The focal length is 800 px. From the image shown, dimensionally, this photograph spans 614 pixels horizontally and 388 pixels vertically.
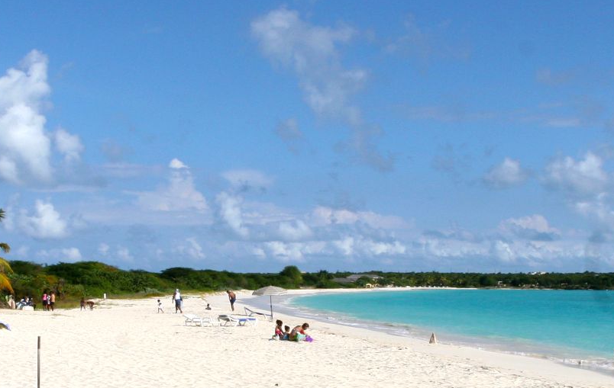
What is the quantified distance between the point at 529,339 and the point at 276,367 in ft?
66.2

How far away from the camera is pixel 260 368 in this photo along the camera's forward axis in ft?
48.5

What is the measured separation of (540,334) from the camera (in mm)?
36223

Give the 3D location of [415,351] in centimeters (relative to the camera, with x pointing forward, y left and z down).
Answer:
(2234, -294, 439)

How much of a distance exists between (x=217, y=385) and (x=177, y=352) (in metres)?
5.52

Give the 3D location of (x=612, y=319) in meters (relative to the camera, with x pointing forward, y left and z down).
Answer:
(52.56, -18.97, 8.07)

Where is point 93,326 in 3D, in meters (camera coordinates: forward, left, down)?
(25.13, 6.93, 4.30)

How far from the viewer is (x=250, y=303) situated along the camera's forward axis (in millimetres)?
67593

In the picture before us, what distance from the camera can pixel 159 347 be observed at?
18.3 metres

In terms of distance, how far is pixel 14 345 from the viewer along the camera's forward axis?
16.7 meters

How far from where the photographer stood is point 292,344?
853 inches

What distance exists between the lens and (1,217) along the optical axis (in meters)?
34.9

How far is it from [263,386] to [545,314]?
159ft

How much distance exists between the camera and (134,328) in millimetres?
25602

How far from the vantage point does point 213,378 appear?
1279cm
